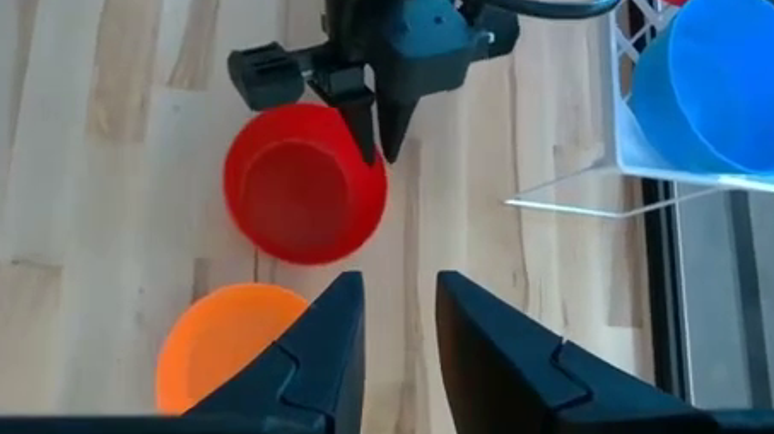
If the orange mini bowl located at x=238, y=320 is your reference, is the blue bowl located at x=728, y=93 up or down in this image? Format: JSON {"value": "up"}
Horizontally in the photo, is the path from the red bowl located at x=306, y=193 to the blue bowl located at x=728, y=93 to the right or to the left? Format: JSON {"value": "right"}
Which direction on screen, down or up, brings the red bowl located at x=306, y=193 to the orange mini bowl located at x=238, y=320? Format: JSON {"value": "down"}
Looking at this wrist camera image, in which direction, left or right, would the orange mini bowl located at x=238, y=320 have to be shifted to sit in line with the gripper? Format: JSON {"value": "right"}
